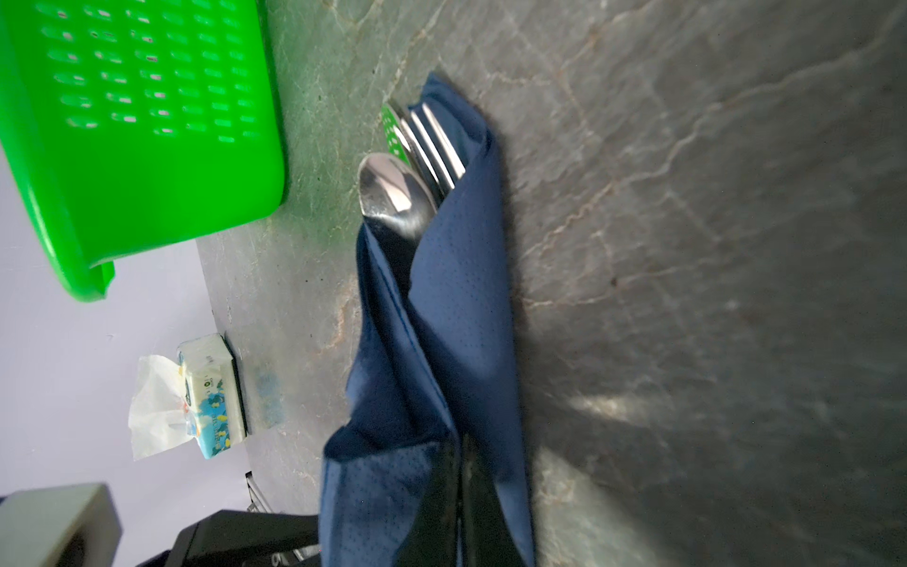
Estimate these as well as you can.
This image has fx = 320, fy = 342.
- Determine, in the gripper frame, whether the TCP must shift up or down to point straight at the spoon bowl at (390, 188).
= up
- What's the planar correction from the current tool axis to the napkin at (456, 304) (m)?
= right by 0.001, up by 0.039
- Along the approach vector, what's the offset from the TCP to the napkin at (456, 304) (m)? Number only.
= 0.016
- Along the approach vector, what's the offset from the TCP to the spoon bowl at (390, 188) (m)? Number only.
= 0.049
